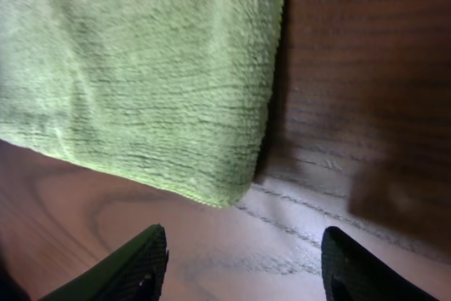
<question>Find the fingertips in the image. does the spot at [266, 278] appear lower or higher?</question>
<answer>Lower</answer>
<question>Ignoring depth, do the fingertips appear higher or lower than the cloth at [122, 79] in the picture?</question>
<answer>Lower</answer>
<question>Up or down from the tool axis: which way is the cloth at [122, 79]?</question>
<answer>Up</answer>
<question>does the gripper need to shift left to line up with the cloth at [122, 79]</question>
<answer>Yes</answer>
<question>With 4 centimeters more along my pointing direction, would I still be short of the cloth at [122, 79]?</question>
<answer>Yes</answer>
